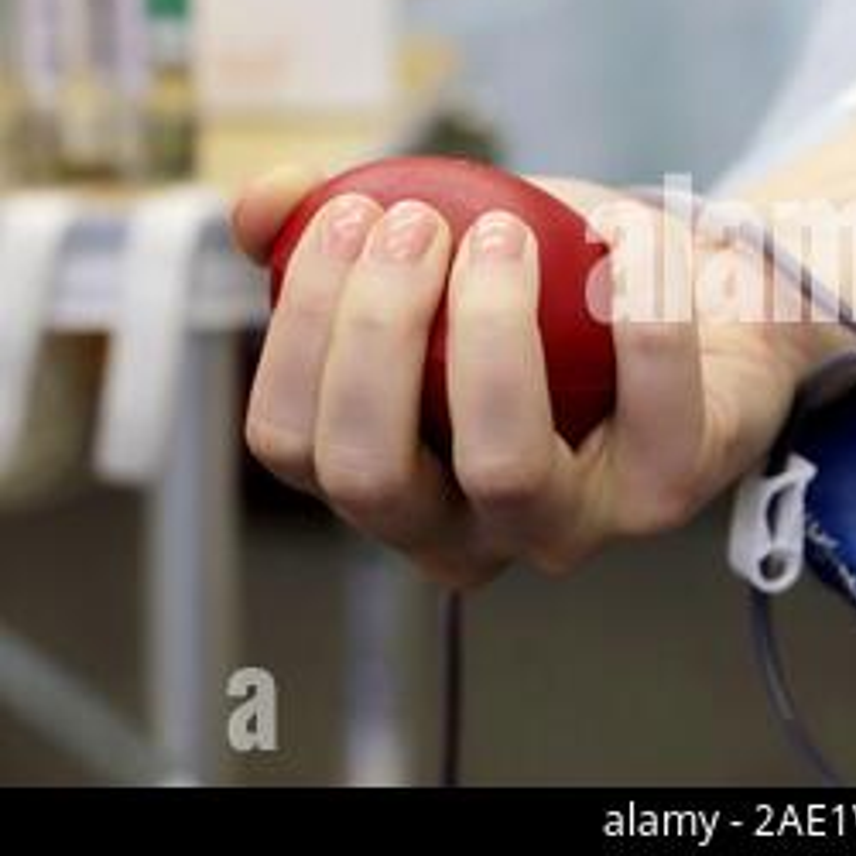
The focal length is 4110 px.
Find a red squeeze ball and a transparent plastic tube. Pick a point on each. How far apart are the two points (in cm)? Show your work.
Red squeeze ball: at (559, 279), depth ≈ 69.0 cm
Transparent plastic tube: at (111, 8), depth ≈ 131.7 cm
Offset in the image plane ≈ 19.8 cm
Depth offset = 131.7 - 69.0 = 62.7 cm
Total distance = √(offset in the image plane² + depth offset²) = √(19.8² + 62.7²) = 65.8 cm
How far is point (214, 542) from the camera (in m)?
1.347
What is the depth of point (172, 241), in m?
1.241
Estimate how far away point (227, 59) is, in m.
1.424
